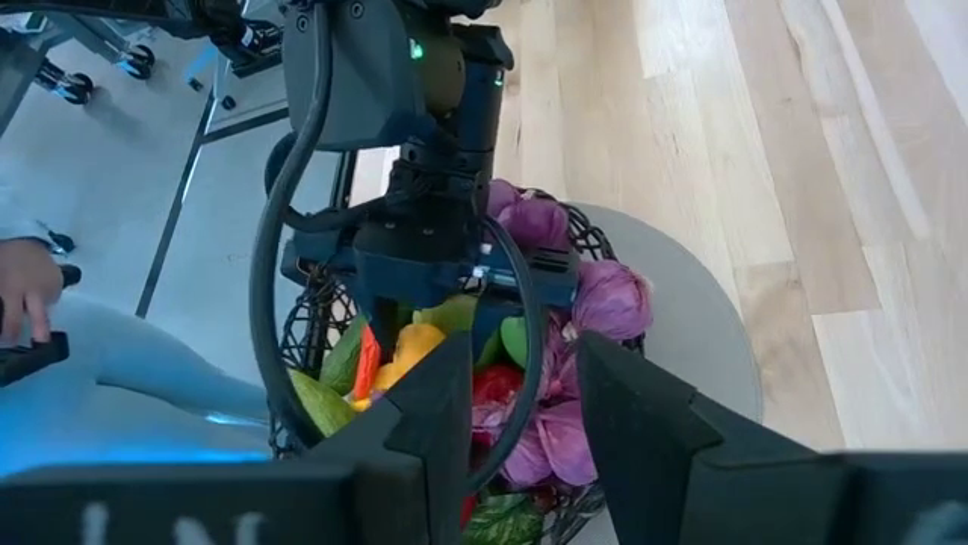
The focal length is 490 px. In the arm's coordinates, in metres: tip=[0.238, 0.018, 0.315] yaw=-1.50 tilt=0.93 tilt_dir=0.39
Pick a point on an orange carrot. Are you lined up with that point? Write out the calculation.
Orange carrot: at (368, 368)
Going straight down, the gripper lands at: (660, 484)
Error right in the picture ≈ -0.217 m
Error up in the picture ≈ 0.093 m
Picture right, in the arm's axes = (cos(yaw), sin(yaw)) = (cos(-1.50), sin(-1.50)) = (0.071, -0.997)
Picture up, in the arm's axes = (-sin(yaw), cos(yaw)) = (0.997, 0.071)
Move = error right * picture right + error up * picture up = -0.217 * (0.071, -0.997) + 0.093 * (0.997, 0.071) = (0.077, 0.223) m
Goal = tip + move = (0.238, 0.018) + (0.077, 0.223) = (0.315, 0.241) m
Distance to move = sqrt(0.077^2 + 0.223^2) = 0.236 m
Lined up (within 0.02 m)? 0.236 >= 0.02, so no
